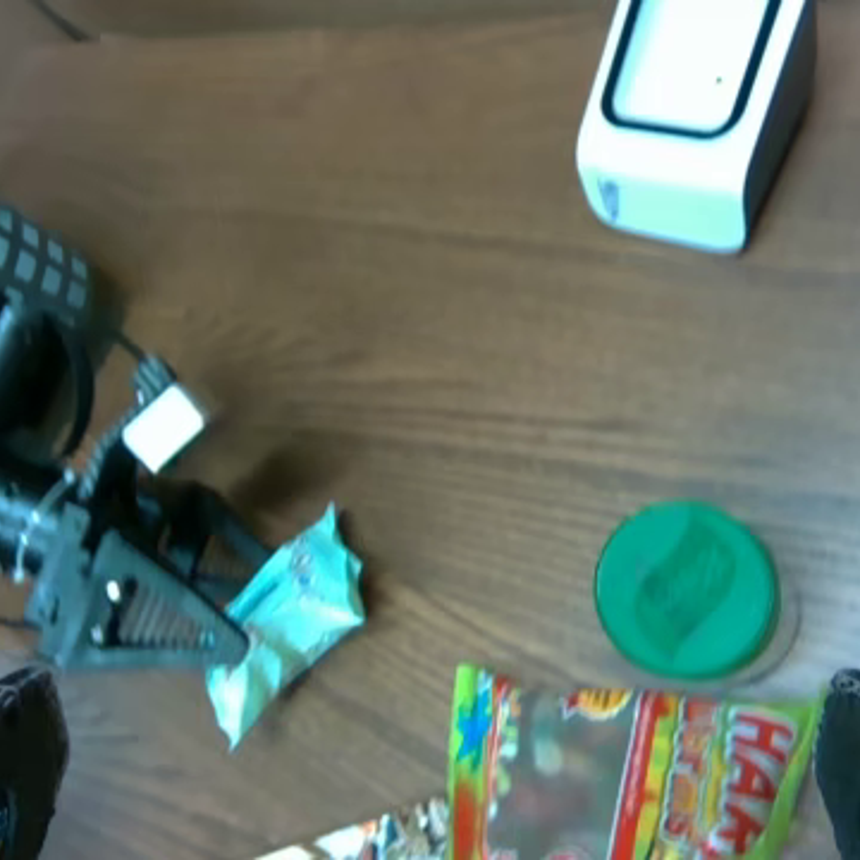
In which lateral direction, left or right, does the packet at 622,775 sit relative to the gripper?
right
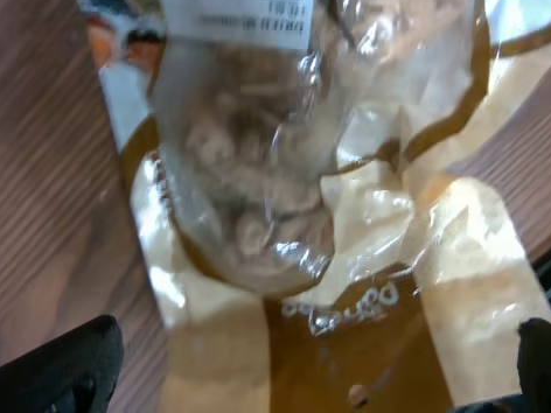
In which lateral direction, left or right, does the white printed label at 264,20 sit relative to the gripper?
left
